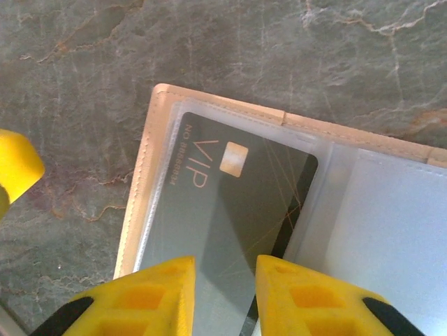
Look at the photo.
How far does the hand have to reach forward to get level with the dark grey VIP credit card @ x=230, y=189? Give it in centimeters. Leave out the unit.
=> 1.8
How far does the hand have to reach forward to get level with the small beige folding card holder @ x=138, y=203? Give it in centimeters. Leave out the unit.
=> 4.1
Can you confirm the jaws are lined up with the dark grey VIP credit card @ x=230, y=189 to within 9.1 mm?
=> No.
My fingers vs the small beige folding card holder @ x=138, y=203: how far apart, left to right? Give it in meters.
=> left by 0.042
